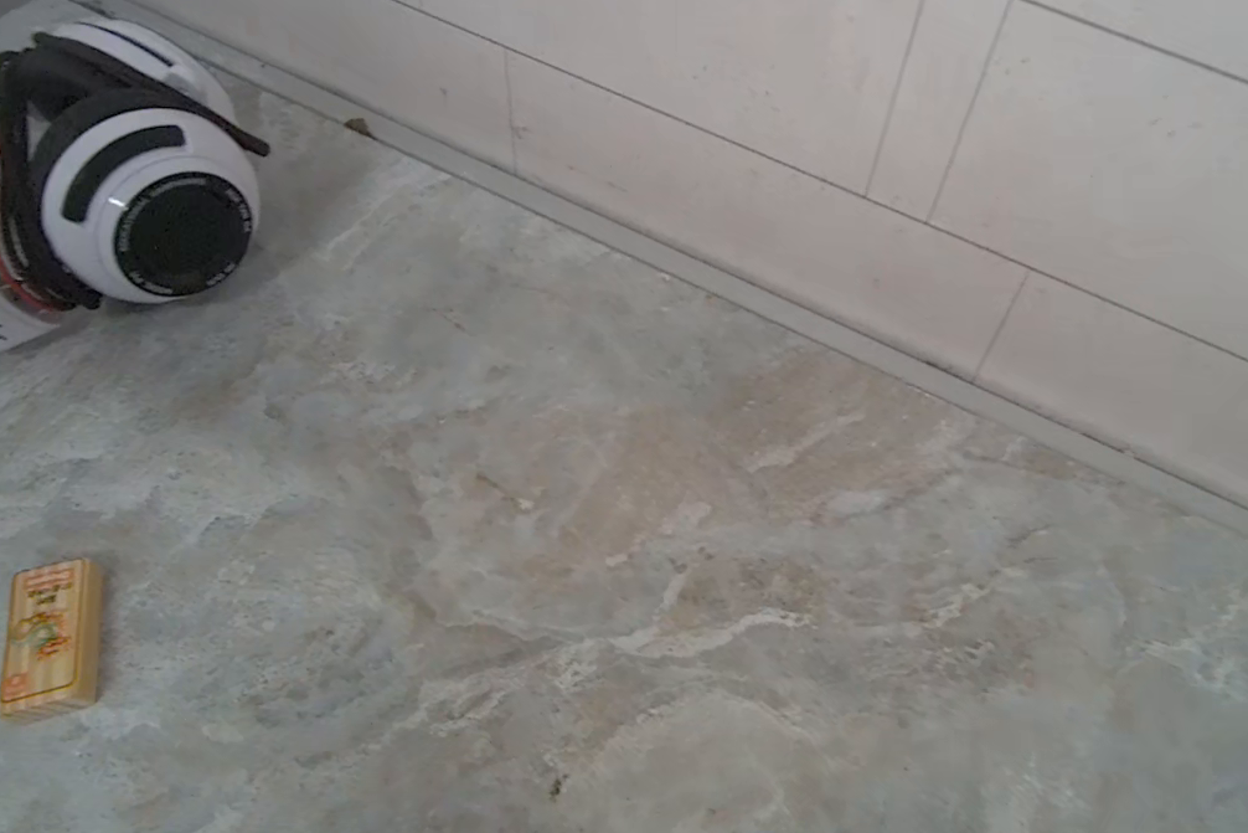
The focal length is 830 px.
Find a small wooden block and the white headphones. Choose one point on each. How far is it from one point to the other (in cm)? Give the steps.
Small wooden block: pixel (60, 594), depth ≈ 35.7 cm
White headphones: pixel (125, 211), depth ≈ 39.4 cm
Gap across the image ≈ 16.1 cm
Depth gap = 39.4 − 35.7 = 3.7 cm
Straight-line distance = √(gap across the image² + depth gap²) = √(16.1² + 3.7²) = 16.5 cm
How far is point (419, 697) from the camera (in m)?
0.36
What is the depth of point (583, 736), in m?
0.36
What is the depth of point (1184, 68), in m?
0.35
